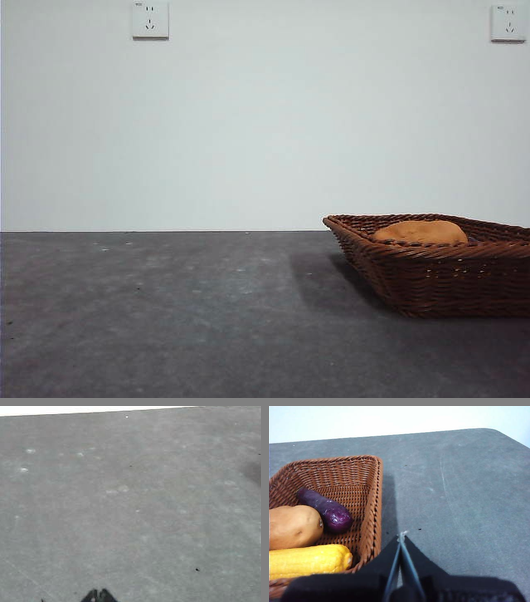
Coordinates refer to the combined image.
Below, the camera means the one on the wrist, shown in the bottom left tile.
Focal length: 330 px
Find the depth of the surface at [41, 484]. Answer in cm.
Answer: 44.7 centimeters
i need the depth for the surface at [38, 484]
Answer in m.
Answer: 0.447 meters
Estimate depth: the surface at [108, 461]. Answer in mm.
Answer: 529 millimeters
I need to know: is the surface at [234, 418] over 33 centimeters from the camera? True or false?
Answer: true
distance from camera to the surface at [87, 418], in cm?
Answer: 70.9 centimeters
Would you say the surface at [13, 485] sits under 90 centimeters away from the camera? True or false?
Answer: true
